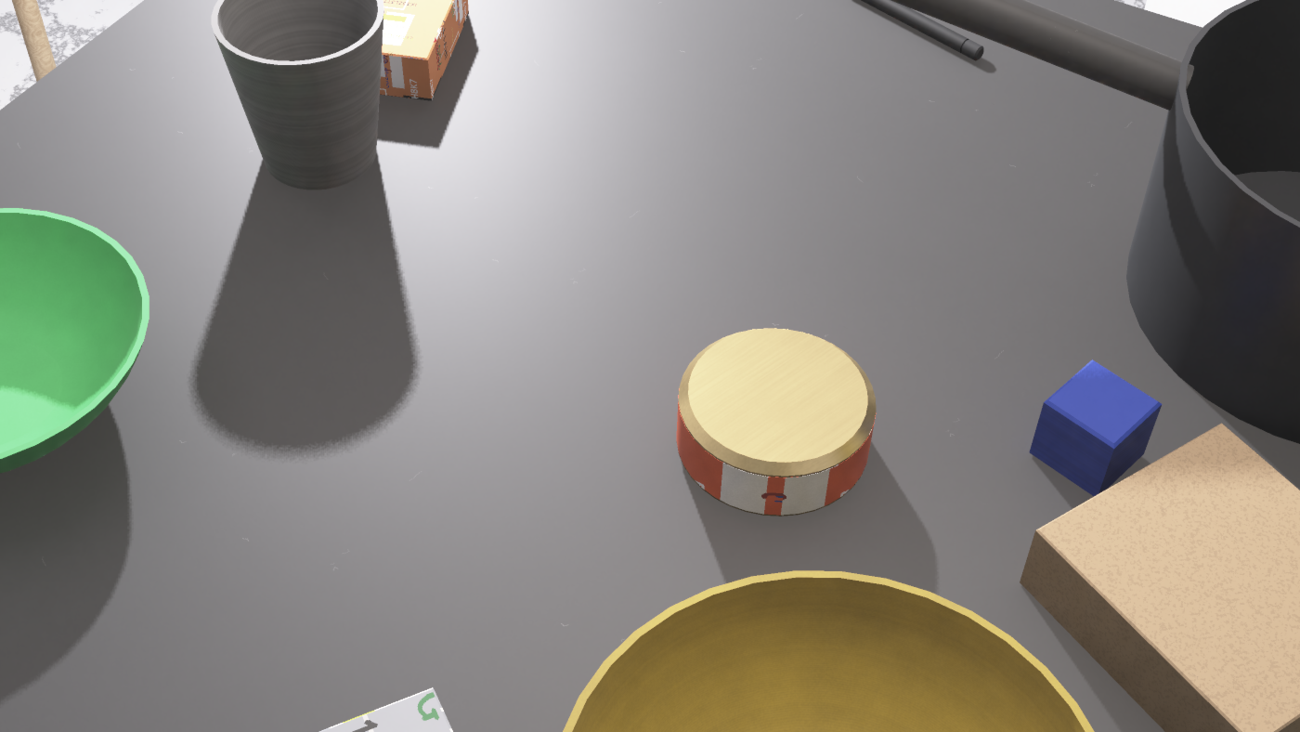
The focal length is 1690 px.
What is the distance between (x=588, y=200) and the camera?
856mm

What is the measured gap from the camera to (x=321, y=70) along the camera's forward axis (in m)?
0.792

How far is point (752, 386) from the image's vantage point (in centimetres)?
72.4

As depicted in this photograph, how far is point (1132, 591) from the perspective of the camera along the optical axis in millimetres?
653

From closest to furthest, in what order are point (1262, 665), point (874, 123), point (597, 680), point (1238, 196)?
point (597, 680), point (1262, 665), point (1238, 196), point (874, 123)

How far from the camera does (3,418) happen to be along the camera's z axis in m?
0.744

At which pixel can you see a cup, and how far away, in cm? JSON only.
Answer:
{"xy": [308, 98], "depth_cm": 80.4}

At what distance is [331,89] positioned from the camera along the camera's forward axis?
0.804 metres

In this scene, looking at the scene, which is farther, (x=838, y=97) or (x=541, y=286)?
(x=838, y=97)

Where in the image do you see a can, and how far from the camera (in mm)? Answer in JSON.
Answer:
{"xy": [774, 422], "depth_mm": 711}

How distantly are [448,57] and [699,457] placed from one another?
32.8 centimetres

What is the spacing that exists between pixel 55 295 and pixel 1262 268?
0.537 meters

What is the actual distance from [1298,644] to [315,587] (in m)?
0.386

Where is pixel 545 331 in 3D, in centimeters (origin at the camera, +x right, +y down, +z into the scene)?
(-4.9, -1.6, 79.3)

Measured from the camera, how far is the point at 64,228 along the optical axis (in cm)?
77.5

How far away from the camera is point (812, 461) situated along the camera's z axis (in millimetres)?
698

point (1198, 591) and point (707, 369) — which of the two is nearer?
point (1198, 591)

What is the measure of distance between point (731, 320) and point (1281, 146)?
30.6cm

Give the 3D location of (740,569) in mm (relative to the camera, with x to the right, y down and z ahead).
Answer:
(38, 85, 702)
